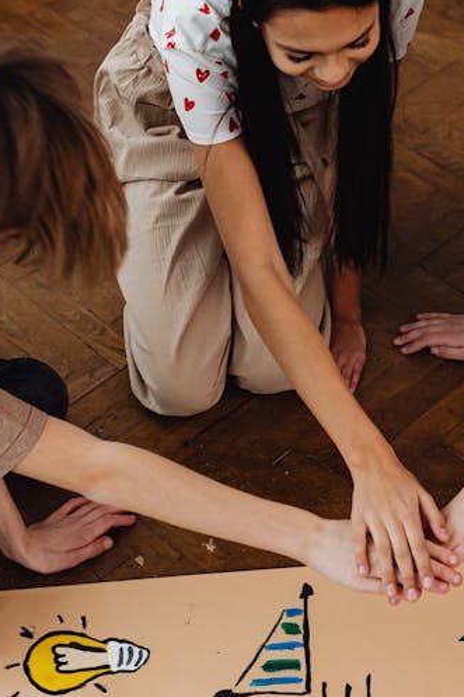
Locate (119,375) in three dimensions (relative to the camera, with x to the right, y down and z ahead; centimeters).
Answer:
(-13, 3, 172)

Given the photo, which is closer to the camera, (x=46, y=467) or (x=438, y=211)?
(x=46, y=467)

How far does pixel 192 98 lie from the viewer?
142 centimetres

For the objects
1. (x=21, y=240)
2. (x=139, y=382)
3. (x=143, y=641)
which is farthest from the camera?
(x=139, y=382)

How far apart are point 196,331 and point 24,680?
1.38ft

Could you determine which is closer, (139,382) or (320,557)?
(320,557)

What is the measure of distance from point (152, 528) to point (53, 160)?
1.75 feet

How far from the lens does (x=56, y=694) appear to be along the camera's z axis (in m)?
1.38

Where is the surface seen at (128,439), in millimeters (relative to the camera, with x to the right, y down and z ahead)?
(-117, 102, 1647)

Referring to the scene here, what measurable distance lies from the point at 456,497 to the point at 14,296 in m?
0.65

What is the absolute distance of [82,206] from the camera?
3.84ft

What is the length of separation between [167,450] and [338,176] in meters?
0.36

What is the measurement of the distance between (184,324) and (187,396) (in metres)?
0.09

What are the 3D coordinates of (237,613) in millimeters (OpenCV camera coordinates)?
(7, 258, 1431)

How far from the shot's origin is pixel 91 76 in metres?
2.14

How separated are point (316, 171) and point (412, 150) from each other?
44 cm

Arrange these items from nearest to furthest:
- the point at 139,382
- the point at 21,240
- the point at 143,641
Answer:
the point at 21,240 → the point at 143,641 → the point at 139,382

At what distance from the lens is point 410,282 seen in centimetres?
182

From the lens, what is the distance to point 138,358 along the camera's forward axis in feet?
5.41

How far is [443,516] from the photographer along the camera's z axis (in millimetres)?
1418

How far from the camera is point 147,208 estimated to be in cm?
163

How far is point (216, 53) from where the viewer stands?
1.41 meters
